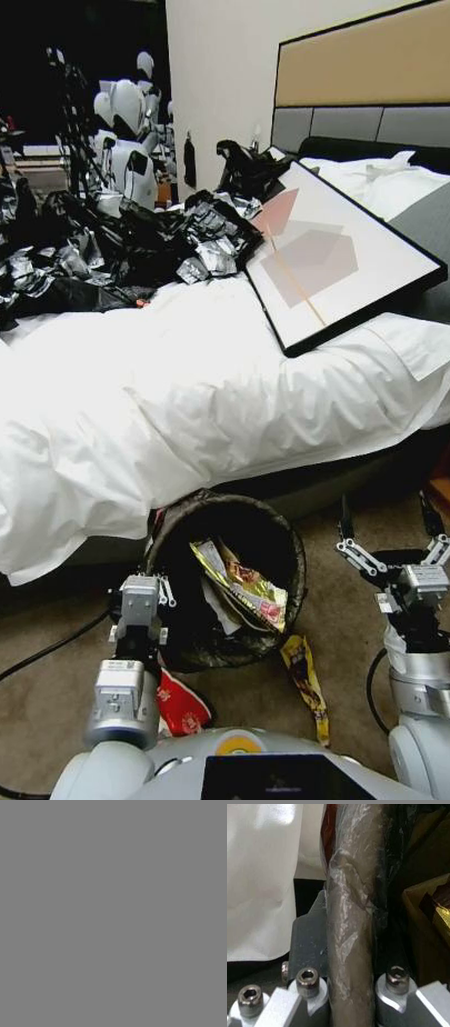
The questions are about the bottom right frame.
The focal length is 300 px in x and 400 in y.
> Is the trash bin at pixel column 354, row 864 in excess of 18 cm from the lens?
No.
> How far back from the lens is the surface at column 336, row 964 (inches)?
3.9 in.
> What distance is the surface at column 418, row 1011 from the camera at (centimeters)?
9.1 cm.
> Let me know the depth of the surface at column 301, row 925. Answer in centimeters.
12.8 cm.
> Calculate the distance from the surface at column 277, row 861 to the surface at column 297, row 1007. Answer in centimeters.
14.2 cm.
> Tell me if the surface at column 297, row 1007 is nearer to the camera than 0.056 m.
No.
